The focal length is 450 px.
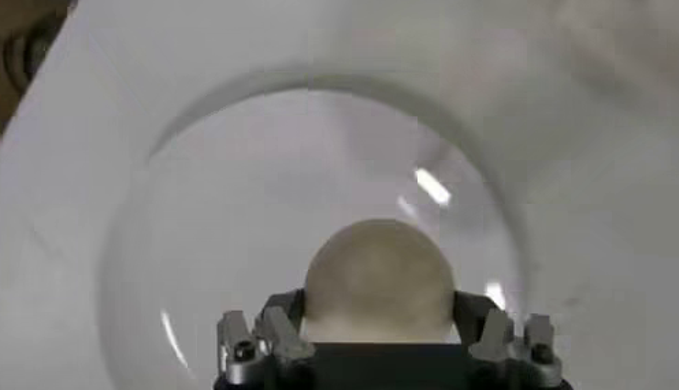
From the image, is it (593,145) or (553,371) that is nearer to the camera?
(553,371)

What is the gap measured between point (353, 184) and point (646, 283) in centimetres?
28.0

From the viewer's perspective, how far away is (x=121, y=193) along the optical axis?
0.35 m

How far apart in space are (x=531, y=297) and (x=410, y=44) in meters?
0.24

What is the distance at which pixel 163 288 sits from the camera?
36.0 cm

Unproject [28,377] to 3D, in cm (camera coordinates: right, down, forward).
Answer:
(-24.9, 14.6, 36.6)

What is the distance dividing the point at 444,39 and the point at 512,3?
0.200 ft

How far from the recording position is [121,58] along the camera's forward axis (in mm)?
337

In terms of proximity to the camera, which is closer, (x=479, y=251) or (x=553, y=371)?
(x=553, y=371)

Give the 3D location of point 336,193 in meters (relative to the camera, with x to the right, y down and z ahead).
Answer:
(-0.002, -0.001, 0.355)

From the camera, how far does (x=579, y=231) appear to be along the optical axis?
1.234ft

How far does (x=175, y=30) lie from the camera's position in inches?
13.22

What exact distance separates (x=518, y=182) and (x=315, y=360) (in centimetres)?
27.2

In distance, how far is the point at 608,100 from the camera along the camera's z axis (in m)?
0.36

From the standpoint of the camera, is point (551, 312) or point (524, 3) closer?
point (524, 3)

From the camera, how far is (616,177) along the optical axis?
370mm

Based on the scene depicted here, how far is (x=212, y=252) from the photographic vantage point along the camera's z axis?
358 mm
